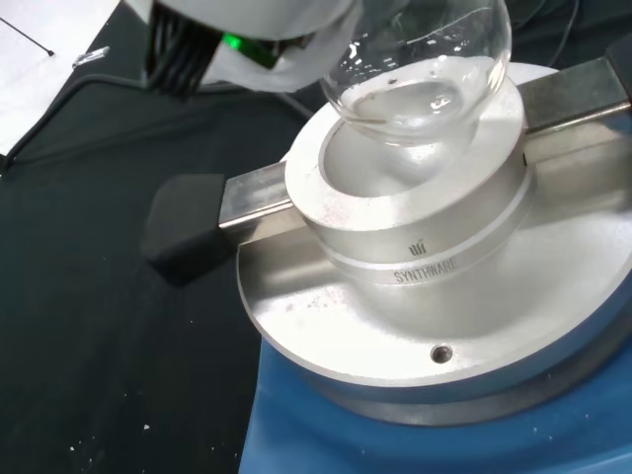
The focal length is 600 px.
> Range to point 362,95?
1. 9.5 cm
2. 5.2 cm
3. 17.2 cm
3
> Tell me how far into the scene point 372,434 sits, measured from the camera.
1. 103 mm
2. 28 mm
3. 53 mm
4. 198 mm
4
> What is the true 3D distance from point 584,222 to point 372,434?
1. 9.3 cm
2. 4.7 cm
1
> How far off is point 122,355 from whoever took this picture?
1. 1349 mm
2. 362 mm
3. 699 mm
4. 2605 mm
2
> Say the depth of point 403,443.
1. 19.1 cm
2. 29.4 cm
1
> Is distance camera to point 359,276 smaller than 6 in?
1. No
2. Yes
1
